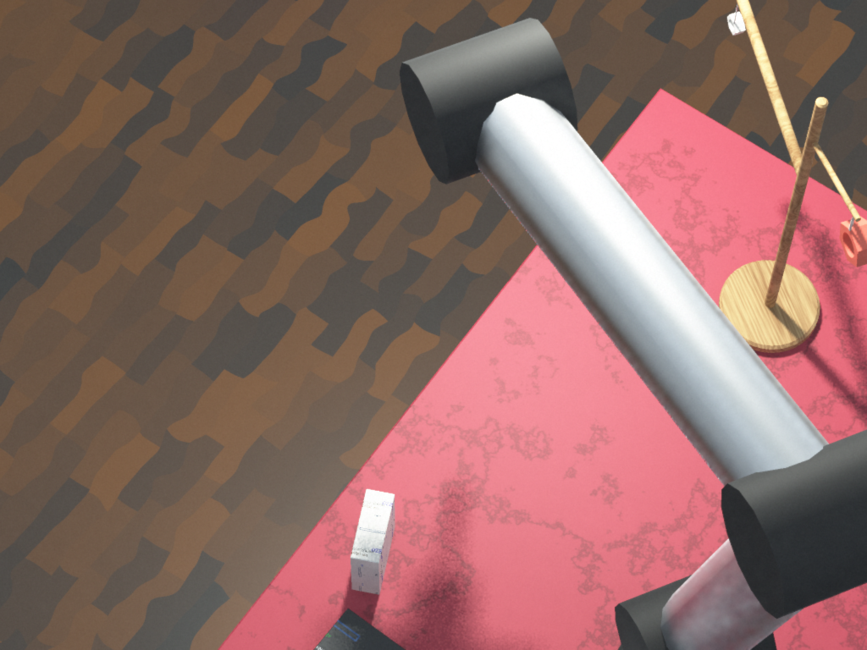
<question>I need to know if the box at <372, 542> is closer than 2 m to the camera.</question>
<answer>No.</answer>
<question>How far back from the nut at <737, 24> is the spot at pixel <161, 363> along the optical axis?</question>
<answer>0.87 m.</answer>
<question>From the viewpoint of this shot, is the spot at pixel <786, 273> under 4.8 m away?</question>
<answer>Yes.</answer>
